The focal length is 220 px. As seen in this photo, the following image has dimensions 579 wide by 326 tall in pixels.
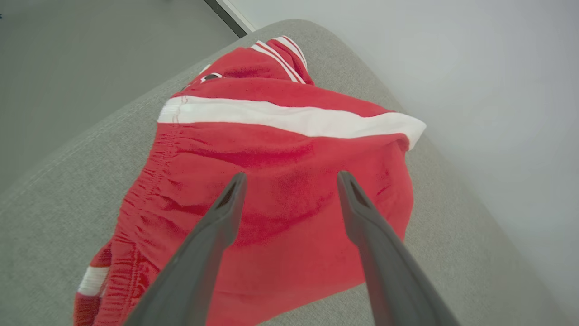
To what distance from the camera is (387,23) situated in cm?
40.6

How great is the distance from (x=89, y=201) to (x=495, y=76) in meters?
0.60

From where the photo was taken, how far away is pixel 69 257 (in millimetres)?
162

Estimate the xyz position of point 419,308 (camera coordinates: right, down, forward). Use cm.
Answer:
(3.3, 3.4, 5.4)

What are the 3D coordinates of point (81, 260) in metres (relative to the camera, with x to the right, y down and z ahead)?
(-0.163, 0.068, 0.164)

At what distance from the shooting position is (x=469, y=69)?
0.39m

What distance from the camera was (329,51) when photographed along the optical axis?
1.127ft

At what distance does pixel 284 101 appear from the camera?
185 millimetres

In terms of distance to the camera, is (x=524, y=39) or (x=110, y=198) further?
(x=524, y=39)

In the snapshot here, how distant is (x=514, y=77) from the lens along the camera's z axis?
0.36 m

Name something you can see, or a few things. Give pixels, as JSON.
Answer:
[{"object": "garment", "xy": [271, 190]}]

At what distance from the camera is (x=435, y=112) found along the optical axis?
0.47 m

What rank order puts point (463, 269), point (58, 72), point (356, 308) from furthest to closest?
point (58, 72) > point (463, 269) > point (356, 308)

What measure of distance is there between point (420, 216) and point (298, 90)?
23.5 centimetres

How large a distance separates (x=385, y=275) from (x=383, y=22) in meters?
0.49

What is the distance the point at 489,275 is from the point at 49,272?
0.52 m

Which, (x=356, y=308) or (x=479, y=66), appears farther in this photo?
(x=479, y=66)

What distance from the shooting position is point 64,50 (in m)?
0.52
